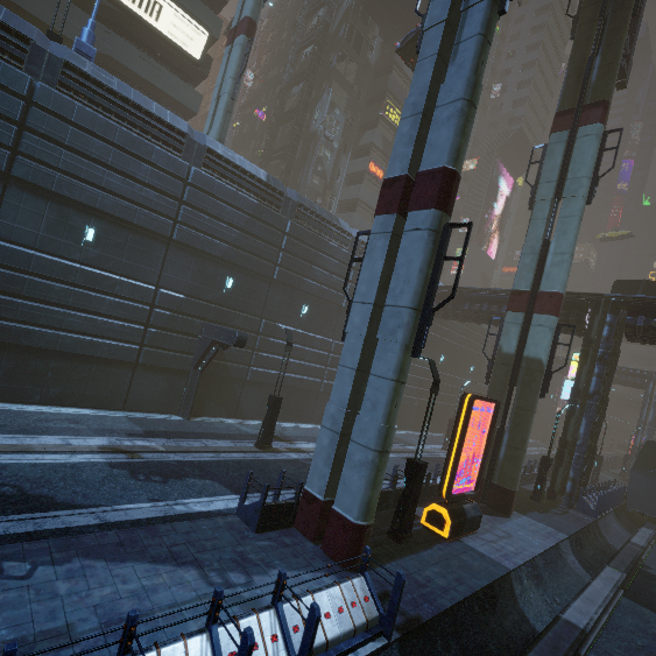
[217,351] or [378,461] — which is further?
[217,351]

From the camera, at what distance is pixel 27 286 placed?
13935mm

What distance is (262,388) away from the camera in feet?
72.8

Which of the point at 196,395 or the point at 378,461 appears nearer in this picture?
the point at 378,461

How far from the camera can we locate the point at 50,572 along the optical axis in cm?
637

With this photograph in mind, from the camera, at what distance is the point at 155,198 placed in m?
16.7

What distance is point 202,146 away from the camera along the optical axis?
18227 millimetres

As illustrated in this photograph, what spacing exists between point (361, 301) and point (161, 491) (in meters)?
7.84

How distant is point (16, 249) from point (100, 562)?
1227 cm

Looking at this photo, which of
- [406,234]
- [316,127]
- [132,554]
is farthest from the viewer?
[316,127]

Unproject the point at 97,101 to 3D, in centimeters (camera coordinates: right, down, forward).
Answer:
(-939, -917, 1519)

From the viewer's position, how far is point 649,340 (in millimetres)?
21106

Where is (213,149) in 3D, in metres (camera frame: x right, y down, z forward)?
(-5.72, -8.88, 18.74)

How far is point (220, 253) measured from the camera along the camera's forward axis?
19.1 m

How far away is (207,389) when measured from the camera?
1975 cm

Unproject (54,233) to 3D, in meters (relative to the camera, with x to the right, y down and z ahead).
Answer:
(-10.77, -3.70, 14.49)

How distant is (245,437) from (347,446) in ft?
30.5

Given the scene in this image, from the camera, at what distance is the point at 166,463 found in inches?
488

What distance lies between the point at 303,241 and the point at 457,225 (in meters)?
14.5

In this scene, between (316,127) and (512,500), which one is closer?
(512,500)

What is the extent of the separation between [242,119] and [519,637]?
54.6m

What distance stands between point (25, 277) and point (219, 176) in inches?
385

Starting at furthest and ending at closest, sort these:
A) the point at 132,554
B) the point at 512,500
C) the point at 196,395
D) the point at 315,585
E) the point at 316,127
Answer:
1. the point at 316,127
2. the point at 196,395
3. the point at 512,500
4. the point at 315,585
5. the point at 132,554
